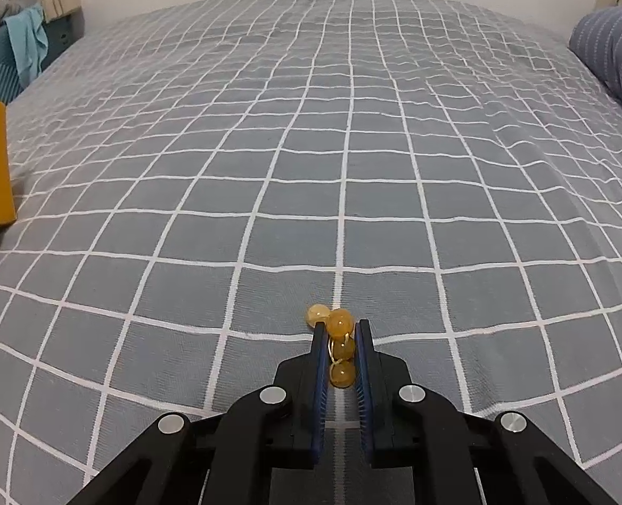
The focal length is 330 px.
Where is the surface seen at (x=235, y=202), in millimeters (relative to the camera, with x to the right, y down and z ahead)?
(-46, -30, 195)

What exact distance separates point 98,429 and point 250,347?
0.078m

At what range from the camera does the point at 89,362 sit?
12.0 centimetres

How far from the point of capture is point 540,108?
335 millimetres

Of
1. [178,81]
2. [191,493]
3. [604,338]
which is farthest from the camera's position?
[178,81]

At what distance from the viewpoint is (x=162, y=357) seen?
125 millimetres

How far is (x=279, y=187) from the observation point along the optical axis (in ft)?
0.671

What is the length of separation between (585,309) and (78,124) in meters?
0.544

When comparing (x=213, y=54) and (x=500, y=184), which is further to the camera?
(x=213, y=54)

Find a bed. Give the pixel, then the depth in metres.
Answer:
(342, 130), 0.258 metres

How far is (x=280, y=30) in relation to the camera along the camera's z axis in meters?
0.522

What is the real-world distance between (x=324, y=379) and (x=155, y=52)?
70.6cm

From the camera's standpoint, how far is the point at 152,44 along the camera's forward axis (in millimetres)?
548

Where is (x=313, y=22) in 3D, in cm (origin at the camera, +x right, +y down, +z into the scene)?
(-0.6, -46.4, 54.3)

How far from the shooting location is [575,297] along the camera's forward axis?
13.4 cm

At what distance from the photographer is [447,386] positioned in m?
0.113

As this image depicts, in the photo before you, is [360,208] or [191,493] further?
[360,208]

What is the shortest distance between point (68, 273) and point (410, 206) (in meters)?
0.211
